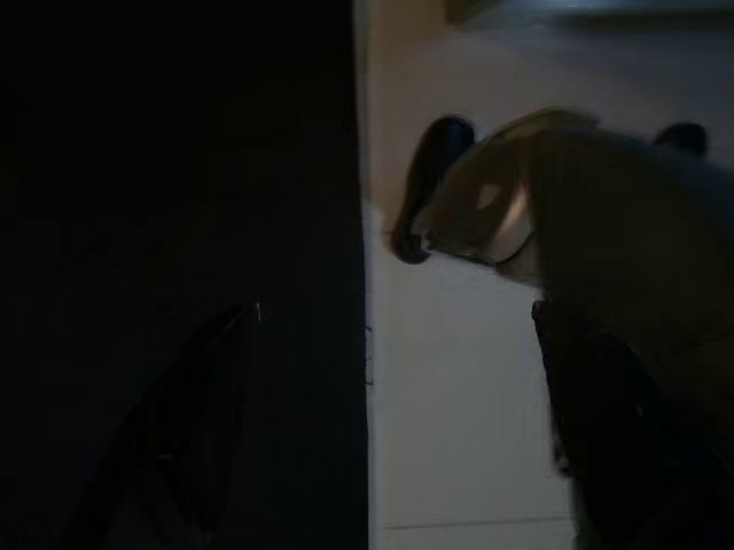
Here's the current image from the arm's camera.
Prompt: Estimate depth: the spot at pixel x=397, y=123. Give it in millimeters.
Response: 577 mm

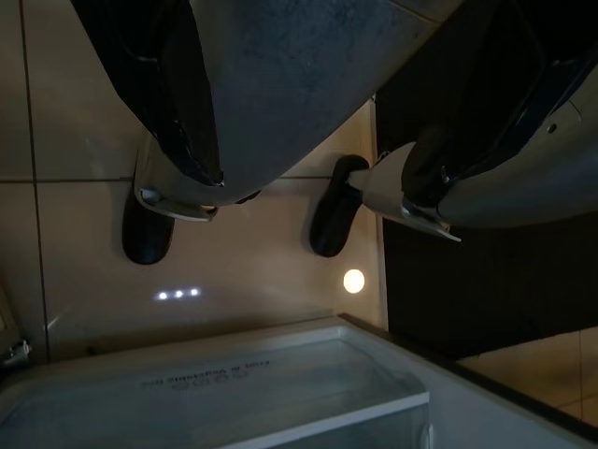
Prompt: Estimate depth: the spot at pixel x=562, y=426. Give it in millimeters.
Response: 273 mm

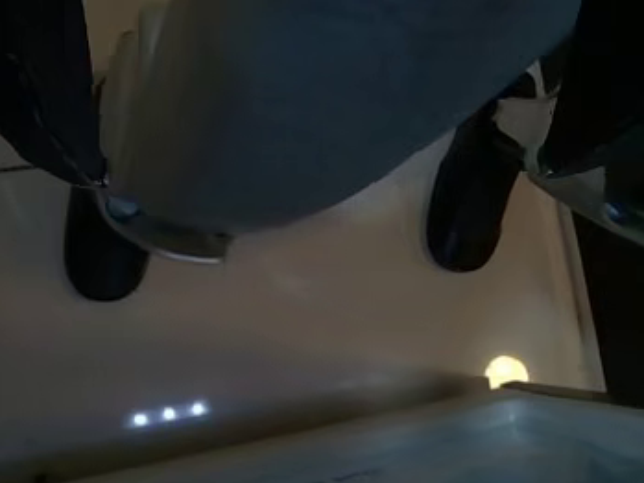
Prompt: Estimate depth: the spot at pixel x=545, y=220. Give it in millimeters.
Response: 737 mm

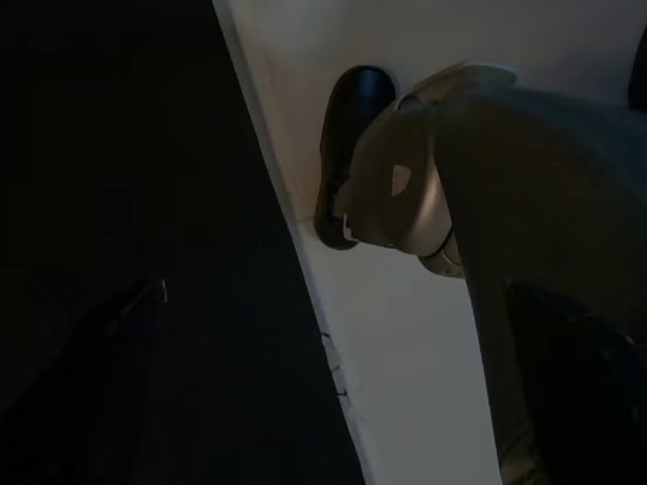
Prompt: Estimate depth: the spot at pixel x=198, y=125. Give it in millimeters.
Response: 567 mm

